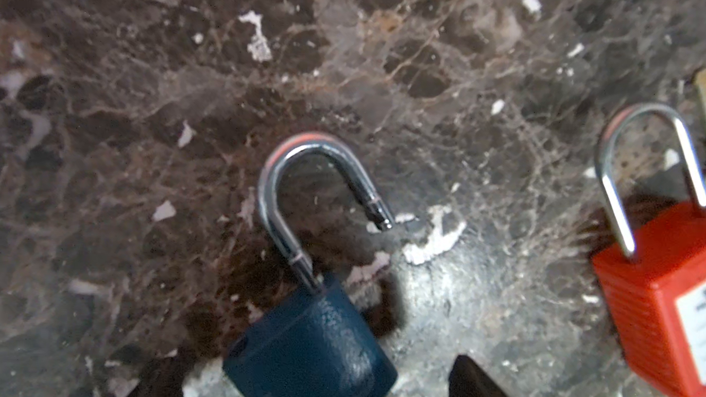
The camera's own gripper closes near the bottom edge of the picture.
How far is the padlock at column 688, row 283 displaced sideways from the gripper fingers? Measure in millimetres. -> Maybe 106 millimeters to the right.
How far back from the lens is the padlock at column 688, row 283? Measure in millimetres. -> 99 millimeters, roughly.
